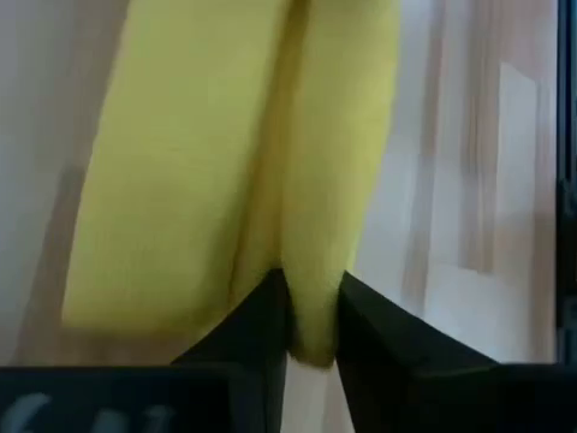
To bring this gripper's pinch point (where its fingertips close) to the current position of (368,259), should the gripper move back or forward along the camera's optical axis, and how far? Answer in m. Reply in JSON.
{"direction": "forward", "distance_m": 0.029}

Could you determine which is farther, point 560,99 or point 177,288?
point 560,99

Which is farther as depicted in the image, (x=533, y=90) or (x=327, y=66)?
(x=533, y=90)

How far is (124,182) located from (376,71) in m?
0.070

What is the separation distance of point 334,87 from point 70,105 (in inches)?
2.60

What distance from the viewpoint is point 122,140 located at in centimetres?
9.4

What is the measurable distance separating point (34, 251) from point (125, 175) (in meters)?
0.027

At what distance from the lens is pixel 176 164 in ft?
0.327

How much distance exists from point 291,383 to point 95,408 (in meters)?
0.093

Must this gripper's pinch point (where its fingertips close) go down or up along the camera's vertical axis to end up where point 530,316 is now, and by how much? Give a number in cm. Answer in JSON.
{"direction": "down", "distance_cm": 2.8}

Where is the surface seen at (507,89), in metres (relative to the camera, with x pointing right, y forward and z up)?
(0.106, 0.193, 0.061)

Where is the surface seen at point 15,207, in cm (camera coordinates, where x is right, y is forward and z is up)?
(-6.3, 8.5, 0.2)

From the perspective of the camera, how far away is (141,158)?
0.096 metres

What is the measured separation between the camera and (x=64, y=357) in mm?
88

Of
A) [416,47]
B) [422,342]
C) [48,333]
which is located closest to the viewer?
[422,342]

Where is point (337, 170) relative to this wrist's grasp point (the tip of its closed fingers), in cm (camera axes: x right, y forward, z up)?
(0.7, -1.3, 3.2)

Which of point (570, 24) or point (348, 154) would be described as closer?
point (348, 154)

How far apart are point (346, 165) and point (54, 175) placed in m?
0.071

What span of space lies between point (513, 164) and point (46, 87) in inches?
7.63

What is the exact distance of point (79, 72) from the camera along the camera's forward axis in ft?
0.309

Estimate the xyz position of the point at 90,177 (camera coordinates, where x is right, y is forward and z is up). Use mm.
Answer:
(-48, 91, 9)

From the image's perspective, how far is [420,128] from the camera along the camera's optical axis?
0.516ft

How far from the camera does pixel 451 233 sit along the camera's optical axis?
16.3 centimetres

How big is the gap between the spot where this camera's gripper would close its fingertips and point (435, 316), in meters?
0.072

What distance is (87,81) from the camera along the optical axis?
0.312 feet

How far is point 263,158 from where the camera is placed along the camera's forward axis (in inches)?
4.25

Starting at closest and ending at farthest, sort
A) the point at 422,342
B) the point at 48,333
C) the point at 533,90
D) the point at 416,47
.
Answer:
the point at 422,342
the point at 48,333
the point at 416,47
the point at 533,90
